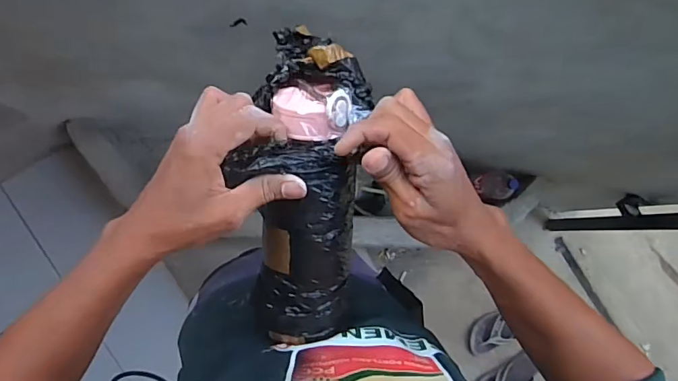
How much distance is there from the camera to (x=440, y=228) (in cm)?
34.9

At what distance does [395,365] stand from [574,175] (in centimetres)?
132.7

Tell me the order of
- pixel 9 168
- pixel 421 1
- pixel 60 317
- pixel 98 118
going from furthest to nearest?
pixel 9 168 > pixel 98 118 > pixel 421 1 > pixel 60 317

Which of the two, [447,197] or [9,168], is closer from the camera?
[447,197]

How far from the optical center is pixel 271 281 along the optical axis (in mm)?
426

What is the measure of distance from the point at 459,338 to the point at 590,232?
0.57 m

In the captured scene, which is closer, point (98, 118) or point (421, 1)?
point (421, 1)

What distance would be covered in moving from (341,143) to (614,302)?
1647 millimetres

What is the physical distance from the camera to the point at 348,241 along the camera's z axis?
1.415ft

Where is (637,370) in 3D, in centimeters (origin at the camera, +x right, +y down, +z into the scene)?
(25.2, 15.2, 39.1)

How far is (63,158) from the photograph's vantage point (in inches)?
52.25

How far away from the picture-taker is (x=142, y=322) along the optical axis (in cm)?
131.0

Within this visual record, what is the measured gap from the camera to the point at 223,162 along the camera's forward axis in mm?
345

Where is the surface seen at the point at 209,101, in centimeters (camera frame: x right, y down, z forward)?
(-10.2, -7.0, 36.7)

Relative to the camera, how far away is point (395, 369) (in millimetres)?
387

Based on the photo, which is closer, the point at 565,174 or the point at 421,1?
the point at 421,1

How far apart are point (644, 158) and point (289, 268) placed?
124.8cm

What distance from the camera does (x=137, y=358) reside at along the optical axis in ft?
4.26

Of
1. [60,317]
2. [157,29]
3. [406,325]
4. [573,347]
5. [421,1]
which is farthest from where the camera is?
[157,29]

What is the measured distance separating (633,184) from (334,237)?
4.158ft

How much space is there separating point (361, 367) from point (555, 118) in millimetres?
1311

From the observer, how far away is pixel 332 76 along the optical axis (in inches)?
14.28

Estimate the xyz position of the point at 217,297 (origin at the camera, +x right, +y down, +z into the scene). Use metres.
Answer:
(-0.162, 0.143, 0.619)
